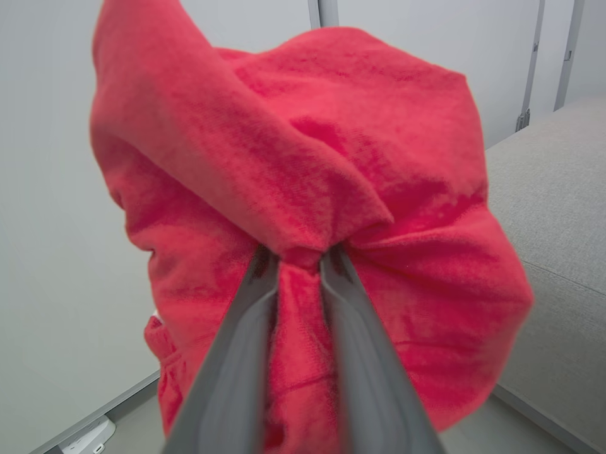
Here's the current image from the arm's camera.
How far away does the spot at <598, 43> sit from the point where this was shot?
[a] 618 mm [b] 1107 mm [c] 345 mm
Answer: [b] 1107 mm
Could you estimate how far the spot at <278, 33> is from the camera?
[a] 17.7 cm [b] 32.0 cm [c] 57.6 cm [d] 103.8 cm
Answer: [c] 57.6 cm
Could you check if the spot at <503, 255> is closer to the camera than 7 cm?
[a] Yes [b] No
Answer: [b] No
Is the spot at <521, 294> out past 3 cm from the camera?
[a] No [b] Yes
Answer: [b] Yes
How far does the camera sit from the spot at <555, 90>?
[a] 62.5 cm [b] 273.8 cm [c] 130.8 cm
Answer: [c] 130.8 cm
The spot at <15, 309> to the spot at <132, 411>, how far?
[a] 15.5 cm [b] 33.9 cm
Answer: [b] 33.9 cm
